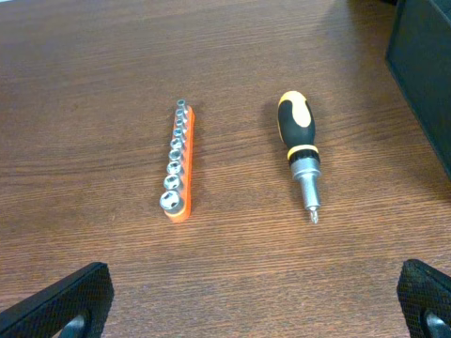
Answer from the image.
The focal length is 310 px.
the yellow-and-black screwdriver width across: 2.3 cm
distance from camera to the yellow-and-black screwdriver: 24.9 cm
